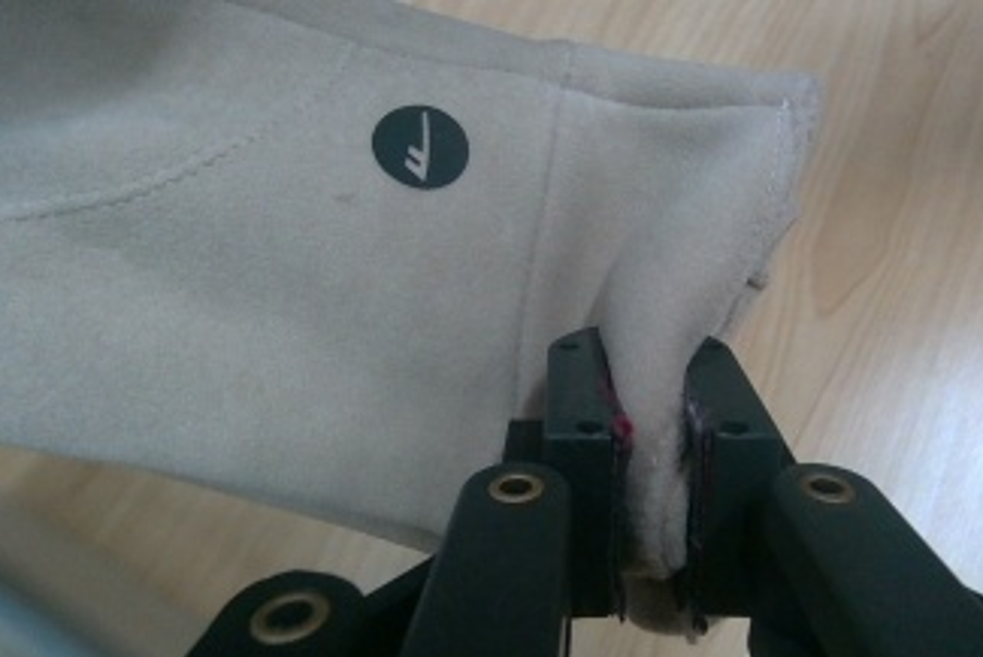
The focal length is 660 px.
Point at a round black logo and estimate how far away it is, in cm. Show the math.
Location: (418, 140)
Edges: (373, 148), (467, 148)
Apparent size = 467 - 373 = 94 px
Actual size ~ 2.2 cm
Depth = focal length * actual size / apparent size = 660 * 2.2 / 94 = 15.4 cm
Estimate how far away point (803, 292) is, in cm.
22.3
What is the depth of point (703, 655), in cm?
18.4
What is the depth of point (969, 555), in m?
0.182
